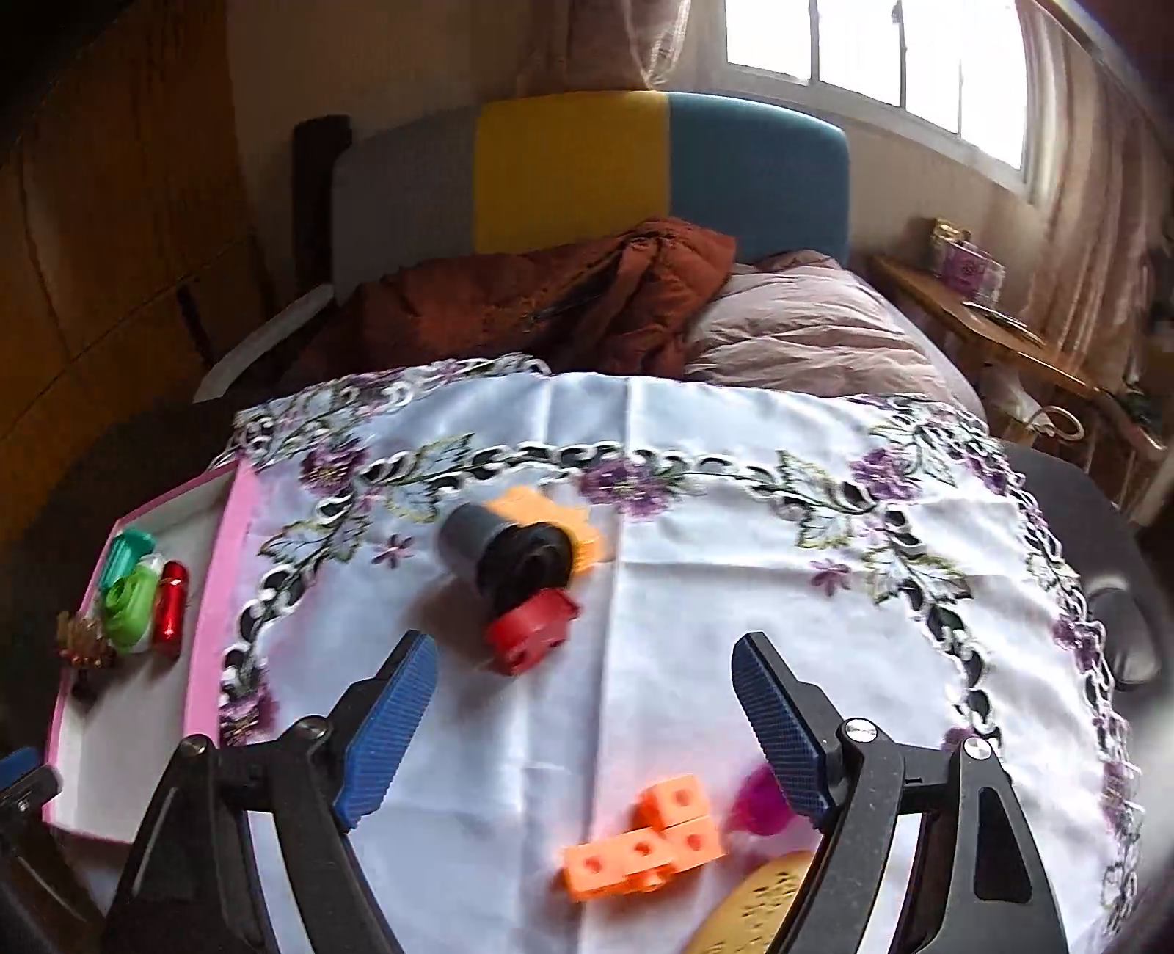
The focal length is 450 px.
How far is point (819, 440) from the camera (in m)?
0.33
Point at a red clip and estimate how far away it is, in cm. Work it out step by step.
Position in the image: (519, 637)
Opposite edges: (495, 655), (575, 602)
Apparent size = √((575 − 495)² + (655 − 602)²) = 96 px
True size ≈ 4.4 cm
Depth = focal length × true size ÷ apparent size = 450 × 4.4 ÷ 96 = 20.6 cm
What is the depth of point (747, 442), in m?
0.33
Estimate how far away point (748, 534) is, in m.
0.27
